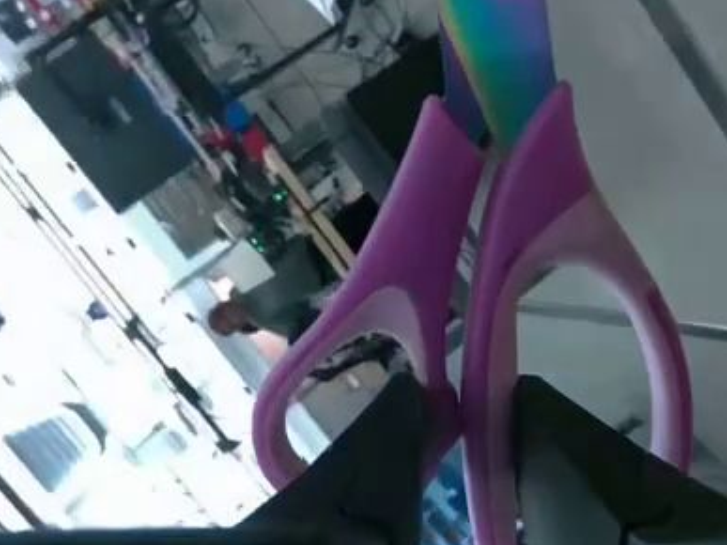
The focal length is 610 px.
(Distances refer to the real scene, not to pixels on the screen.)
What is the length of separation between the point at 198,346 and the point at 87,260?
3.008 ft

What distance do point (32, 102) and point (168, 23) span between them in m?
0.672

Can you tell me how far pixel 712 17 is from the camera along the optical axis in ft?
4.376

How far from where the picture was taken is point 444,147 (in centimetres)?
10.1

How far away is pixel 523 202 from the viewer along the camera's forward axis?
3.92 inches

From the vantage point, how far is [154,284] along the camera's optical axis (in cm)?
414.4

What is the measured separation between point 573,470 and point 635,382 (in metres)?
3.031

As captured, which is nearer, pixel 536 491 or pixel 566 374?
pixel 536 491

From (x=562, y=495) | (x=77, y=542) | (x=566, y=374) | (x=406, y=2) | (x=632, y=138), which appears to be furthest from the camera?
(x=566, y=374)

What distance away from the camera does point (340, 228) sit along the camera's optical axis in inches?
114.48

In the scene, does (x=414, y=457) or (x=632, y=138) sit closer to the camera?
(x=414, y=457)

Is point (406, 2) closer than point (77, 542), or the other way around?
point (77, 542)

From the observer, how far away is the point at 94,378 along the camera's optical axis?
4103mm

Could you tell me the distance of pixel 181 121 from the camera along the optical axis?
281.5cm

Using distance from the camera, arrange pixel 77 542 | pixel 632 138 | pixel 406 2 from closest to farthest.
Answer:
pixel 77 542
pixel 632 138
pixel 406 2

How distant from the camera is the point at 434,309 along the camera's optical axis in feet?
0.334

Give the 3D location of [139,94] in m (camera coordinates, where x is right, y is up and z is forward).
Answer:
(-0.957, 0.763, 2.735)

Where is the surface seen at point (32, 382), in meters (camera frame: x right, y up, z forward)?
(-2.116, -0.712, 4.052)

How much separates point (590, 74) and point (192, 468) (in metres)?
3.472

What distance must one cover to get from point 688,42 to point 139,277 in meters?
3.571

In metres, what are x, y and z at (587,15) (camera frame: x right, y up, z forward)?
(0.630, 0.720, 1.684)

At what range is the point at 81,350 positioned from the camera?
4086 mm

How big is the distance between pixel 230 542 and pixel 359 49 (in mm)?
3257
